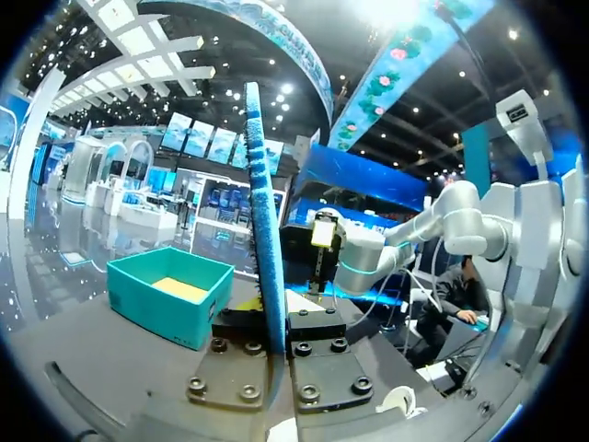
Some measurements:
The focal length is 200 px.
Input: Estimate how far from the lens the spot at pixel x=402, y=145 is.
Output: about 5.58 meters
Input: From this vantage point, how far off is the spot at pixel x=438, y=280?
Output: about 1.13 meters
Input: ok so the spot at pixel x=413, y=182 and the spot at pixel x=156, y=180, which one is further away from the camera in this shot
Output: the spot at pixel x=156, y=180
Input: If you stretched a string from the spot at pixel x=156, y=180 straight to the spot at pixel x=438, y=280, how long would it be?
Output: about 7.59 meters
